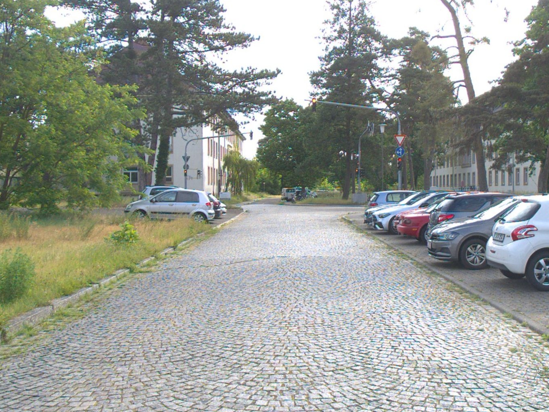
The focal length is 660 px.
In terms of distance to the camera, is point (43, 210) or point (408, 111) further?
point (408, 111)

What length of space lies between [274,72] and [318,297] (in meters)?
40.0

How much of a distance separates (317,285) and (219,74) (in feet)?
142

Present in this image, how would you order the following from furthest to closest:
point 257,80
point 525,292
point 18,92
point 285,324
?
1. point 257,80
2. point 18,92
3. point 525,292
4. point 285,324

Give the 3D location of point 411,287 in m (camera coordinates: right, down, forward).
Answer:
(2.18, 1.25, 10.37)

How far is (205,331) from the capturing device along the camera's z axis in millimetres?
7235

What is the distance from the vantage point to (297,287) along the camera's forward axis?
10267 mm

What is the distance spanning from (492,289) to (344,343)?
16.0 ft

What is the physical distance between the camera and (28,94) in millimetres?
24451

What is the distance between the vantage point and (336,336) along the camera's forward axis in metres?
6.93

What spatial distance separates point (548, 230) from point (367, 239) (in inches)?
431

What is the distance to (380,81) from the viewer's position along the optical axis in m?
67.5

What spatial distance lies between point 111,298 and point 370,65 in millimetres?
60007

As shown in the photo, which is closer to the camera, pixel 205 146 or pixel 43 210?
pixel 43 210

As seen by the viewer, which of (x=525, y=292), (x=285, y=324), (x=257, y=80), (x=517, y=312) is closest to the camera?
(x=285, y=324)

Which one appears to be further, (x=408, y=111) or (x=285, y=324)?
(x=408, y=111)

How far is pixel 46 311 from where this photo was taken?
8.56 metres

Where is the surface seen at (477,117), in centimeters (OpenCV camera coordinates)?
(891, -372, 2832)

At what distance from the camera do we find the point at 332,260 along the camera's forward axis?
14288 millimetres

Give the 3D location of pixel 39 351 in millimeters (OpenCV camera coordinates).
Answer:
(-2357, 1393, 6788)

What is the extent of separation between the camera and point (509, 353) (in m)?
6.22

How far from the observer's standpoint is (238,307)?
28.2 feet

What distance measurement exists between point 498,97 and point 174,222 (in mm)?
15633
